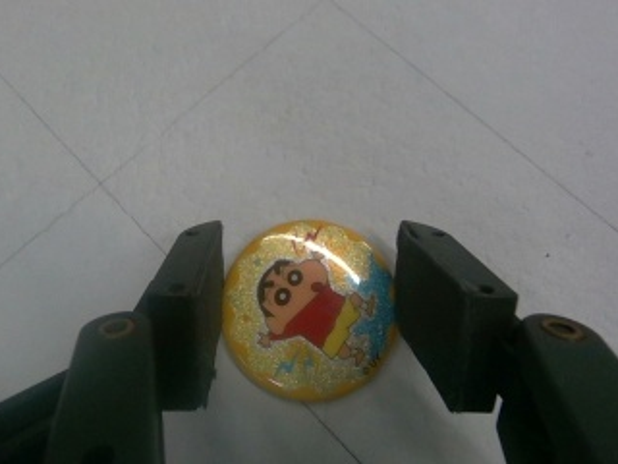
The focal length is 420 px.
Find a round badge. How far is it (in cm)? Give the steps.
Location: (309, 331)
Edge pixels: (309, 221), (309, 399)
Apparent span = 399 - 221 = 178 px
Actual span ≈ 3.6 cm
Depth = focal length · actual span / apparent span = 420 · 3.6 / 178 = 8.5 cm
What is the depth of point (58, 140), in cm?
12.2
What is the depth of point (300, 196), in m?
0.118
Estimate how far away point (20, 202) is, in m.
0.117
